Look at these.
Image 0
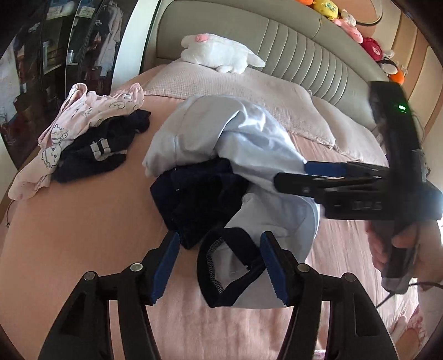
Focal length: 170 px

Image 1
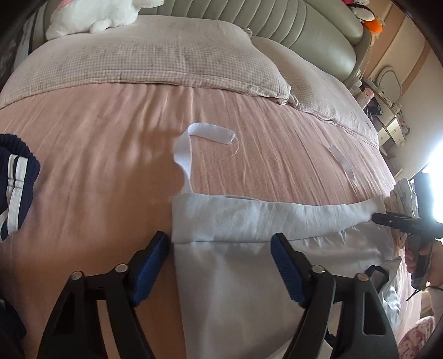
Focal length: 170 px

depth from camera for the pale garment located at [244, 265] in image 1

Around 11.4 centimeters.

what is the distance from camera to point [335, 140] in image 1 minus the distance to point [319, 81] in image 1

Something like -6.1 centimeters.

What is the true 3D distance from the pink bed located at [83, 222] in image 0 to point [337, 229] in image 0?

Around 42.5 centimeters, point to point.

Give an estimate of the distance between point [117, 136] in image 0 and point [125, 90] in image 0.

Estimated: 23.8 centimeters.

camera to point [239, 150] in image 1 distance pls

It's roughly 17.6 centimeters from the lens.

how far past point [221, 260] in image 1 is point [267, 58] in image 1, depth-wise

That's about 15.6 centimeters.

